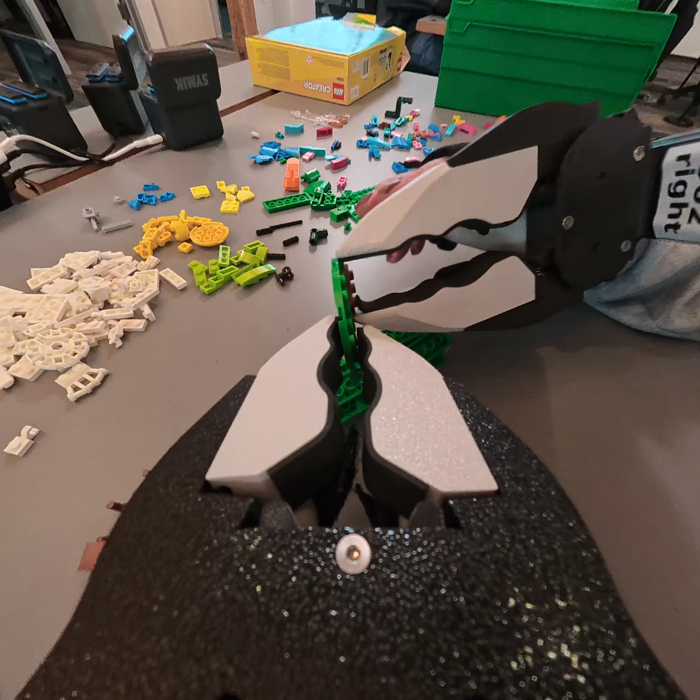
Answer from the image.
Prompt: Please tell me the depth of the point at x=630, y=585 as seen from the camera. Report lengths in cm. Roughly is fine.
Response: about 13 cm

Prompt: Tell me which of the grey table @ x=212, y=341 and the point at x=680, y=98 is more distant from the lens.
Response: the point at x=680, y=98

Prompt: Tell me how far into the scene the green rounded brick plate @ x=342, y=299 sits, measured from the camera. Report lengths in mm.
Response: about 117 mm

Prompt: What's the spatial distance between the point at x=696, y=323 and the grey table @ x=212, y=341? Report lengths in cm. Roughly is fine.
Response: about 33 cm

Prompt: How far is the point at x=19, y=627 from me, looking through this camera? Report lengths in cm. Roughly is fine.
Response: about 11 cm

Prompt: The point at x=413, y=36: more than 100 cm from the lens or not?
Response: yes

